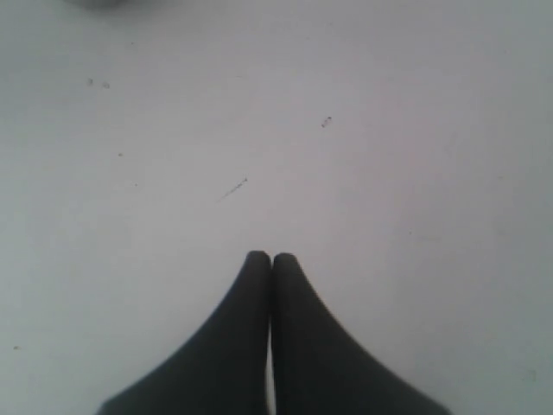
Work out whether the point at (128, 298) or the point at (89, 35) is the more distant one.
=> point at (89, 35)
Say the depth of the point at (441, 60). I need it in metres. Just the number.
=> 0.275
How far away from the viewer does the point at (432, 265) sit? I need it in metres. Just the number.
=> 0.244
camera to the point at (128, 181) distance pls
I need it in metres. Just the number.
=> 0.258
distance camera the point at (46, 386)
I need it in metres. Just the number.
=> 0.231
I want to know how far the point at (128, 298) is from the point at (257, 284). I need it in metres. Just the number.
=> 0.161
